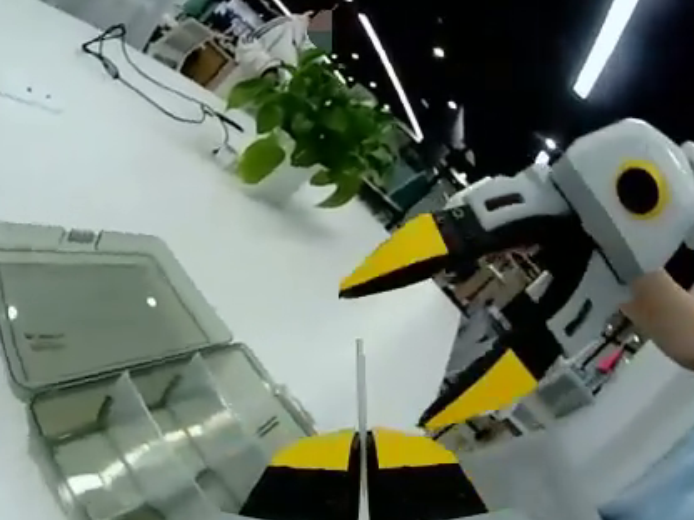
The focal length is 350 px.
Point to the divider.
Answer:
(359, 377)

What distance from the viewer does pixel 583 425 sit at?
5.754ft

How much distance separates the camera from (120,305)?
0.631 feet

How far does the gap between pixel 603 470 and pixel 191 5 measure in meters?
4.886

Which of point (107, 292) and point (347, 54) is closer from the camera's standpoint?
point (107, 292)

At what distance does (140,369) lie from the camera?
15.5cm

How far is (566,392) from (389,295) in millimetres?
1896

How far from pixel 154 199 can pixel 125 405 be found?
28.9cm

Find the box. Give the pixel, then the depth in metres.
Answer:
(92, 309), 0.170 metres

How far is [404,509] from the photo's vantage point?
0.199 feet

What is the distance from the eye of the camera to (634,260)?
128mm

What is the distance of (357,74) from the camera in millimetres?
5025

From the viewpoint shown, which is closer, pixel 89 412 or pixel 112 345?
pixel 89 412

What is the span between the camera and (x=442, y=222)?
0.146 metres

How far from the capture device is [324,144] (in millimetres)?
607

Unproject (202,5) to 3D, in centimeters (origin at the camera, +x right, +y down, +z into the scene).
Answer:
(-145.5, -254.0, 260.7)

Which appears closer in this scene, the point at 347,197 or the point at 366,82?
the point at 347,197

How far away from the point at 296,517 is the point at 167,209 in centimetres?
38.4

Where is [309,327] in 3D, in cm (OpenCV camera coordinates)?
(-4.7, 8.3, 43.0)
